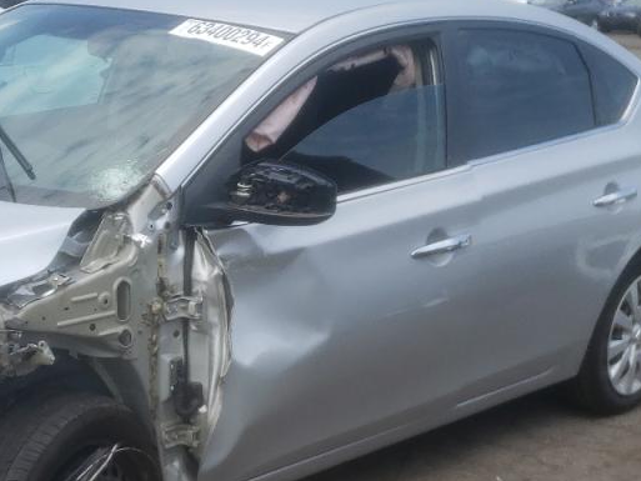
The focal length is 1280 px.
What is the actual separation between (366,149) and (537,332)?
3.60ft

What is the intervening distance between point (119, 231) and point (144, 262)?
105 millimetres

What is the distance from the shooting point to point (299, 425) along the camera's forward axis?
12.7 ft

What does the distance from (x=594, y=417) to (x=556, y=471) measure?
60cm

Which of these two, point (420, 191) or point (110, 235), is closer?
point (110, 235)

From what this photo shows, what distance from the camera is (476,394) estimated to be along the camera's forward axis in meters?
4.61

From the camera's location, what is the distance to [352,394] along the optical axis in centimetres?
402

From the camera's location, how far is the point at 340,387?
13.0ft

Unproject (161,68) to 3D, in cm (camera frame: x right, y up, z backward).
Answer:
(-49, 53, -396)

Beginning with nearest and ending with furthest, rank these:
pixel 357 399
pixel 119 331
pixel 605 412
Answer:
pixel 119 331 → pixel 357 399 → pixel 605 412

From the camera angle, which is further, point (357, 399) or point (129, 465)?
point (357, 399)

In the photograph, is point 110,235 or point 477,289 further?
point 477,289

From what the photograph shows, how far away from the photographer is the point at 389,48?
13.9 ft

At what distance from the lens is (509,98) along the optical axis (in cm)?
472

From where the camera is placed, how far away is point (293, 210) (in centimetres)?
348

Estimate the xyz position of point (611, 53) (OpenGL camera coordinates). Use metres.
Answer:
(1.15, 0.75, -5.38)

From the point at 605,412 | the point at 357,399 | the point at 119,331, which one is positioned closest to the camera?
the point at 119,331

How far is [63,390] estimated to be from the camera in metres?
3.34

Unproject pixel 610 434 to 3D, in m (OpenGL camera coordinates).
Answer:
(1.16, -0.78, -5.36)

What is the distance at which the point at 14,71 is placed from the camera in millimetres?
4186

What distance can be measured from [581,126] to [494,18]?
0.59 m

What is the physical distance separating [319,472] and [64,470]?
5.32ft

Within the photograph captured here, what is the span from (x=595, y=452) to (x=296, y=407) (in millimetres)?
1774
